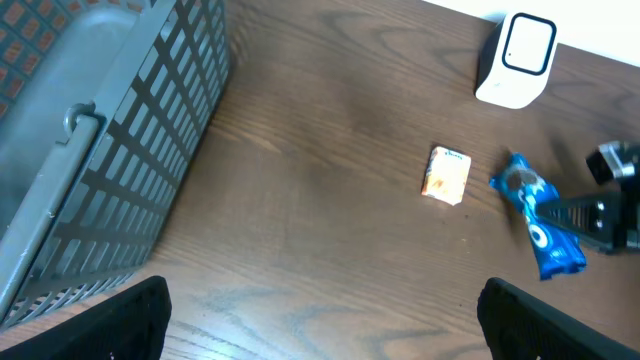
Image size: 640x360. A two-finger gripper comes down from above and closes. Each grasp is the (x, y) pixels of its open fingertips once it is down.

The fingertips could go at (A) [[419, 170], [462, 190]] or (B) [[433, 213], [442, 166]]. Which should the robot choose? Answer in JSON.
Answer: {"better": "A", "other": "finger_hits_object"}

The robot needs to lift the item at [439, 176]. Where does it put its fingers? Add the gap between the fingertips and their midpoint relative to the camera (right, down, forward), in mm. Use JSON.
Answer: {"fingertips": [[418, 163], [466, 187]], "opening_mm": 81, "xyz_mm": [182, -7, 489]}

